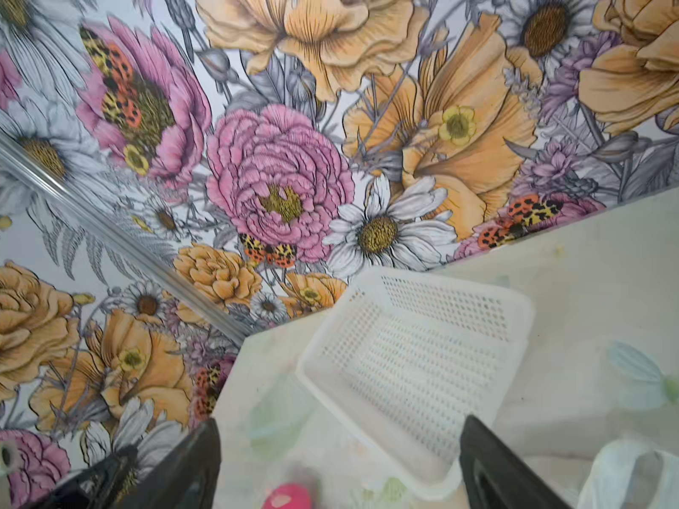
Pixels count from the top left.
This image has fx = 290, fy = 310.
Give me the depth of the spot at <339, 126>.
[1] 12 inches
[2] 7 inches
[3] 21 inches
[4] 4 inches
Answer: 3
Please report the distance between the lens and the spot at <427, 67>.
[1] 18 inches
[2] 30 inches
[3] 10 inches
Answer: 1
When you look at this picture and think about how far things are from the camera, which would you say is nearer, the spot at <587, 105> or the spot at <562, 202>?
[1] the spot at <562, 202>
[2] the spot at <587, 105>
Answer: 2
